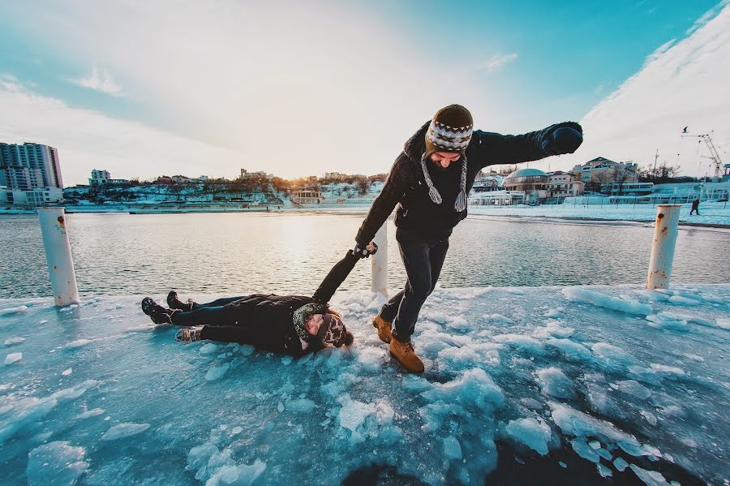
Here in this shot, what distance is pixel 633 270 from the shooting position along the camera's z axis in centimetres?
623

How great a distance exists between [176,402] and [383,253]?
2471 mm

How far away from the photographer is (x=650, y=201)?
37906 millimetres

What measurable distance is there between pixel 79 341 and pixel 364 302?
2.62 metres

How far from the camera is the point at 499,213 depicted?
32.0 m

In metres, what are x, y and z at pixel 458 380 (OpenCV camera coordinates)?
(0.63, 0.92, 1.91)

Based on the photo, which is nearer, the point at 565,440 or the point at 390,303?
the point at 565,440

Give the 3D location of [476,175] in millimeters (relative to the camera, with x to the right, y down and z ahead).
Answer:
(812, -490, 2066)

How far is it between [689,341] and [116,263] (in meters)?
10.8

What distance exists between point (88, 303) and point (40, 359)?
1.44m

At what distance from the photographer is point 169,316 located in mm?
2703

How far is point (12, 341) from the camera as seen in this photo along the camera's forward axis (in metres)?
2.41

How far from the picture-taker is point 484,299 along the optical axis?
3.43m

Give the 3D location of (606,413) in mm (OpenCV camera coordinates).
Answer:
(1378, 972, 1621)

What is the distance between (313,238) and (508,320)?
10776 mm

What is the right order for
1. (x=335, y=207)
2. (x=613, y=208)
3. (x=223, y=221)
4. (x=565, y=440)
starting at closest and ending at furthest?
(x=565, y=440), (x=223, y=221), (x=613, y=208), (x=335, y=207)

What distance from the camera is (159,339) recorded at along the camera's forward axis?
2518mm

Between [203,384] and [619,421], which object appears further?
[203,384]

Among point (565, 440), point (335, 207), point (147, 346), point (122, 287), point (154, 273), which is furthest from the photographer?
point (335, 207)

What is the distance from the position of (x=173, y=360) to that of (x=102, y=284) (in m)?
5.08

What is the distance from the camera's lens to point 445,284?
5.32 m

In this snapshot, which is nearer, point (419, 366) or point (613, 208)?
point (419, 366)

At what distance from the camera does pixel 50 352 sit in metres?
2.26
